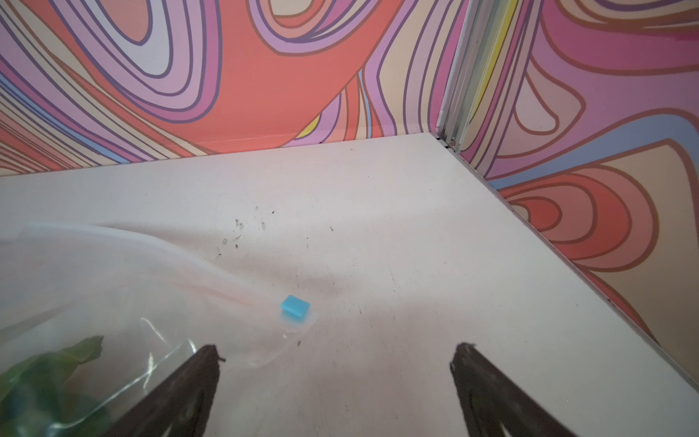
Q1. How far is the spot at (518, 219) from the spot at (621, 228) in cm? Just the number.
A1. 8.1

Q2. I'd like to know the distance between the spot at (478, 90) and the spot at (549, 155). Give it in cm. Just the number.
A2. 15.7

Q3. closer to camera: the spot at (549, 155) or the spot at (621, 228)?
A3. spot at (621, 228)

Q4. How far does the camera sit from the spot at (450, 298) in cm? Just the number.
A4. 20.2

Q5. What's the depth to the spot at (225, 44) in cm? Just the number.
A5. 32.9

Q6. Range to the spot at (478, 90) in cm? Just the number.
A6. 38.9

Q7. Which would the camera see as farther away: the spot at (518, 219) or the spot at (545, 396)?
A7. spot at (518, 219)

